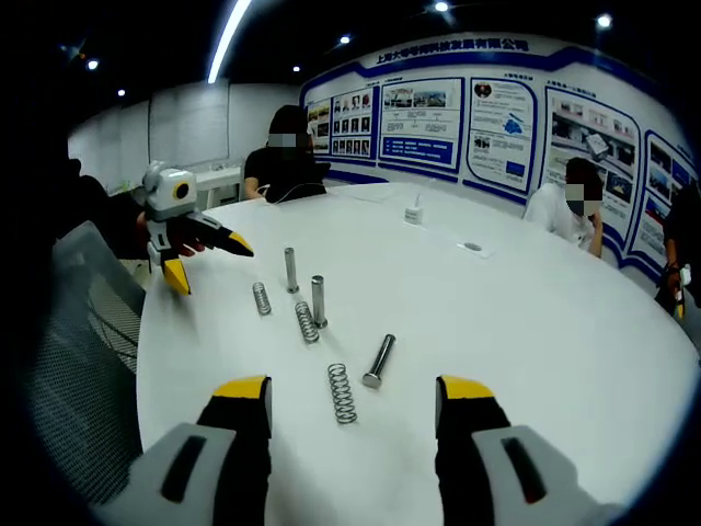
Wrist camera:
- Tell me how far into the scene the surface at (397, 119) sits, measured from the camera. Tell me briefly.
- Close to 2.30 m.
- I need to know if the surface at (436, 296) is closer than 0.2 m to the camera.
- no
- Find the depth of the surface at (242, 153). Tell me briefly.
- Maybe 3.57 m.
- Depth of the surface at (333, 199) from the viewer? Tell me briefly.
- About 0.73 m from the camera.
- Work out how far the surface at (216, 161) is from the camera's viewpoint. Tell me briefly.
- Approximately 3.31 m.
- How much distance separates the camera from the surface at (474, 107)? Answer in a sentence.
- The surface at (474, 107) sits about 1.53 m away.
